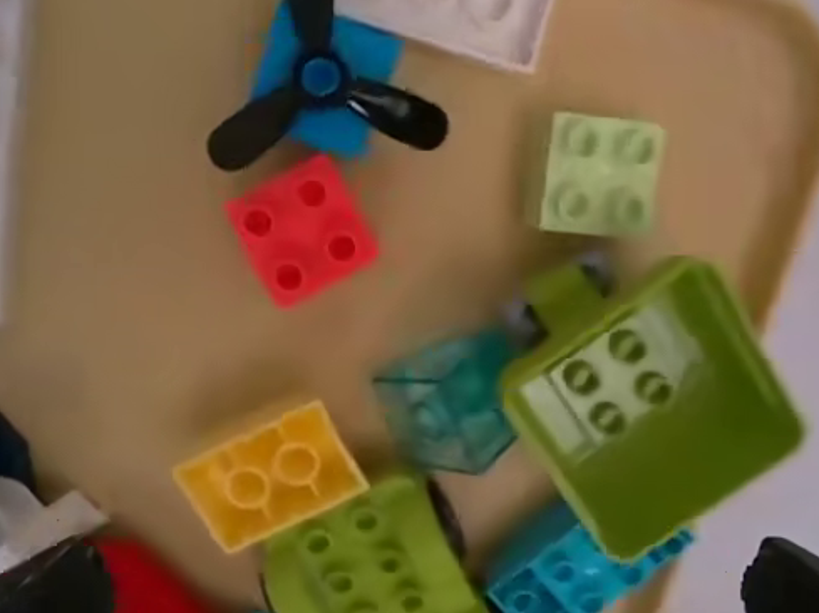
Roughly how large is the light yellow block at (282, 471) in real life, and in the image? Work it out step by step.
Physical span ≈ 4.6 cm
Edges: (199, 514), (340, 443)
Span in the image = √((340 - 199)² + (514 - 443)²) = 158 px
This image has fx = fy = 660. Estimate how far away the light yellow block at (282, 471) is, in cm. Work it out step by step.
Depth = focal length · physical span / span in the image = 660 · 4.6 / 158 = 19.2 cm
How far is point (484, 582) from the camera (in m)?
0.219
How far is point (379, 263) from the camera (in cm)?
20.1
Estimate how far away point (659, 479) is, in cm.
18.9
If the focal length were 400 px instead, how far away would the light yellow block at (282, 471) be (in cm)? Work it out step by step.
Depth = focal length · physical span / span in the image = 400 · 4.6 / 158 = 11.6 cm
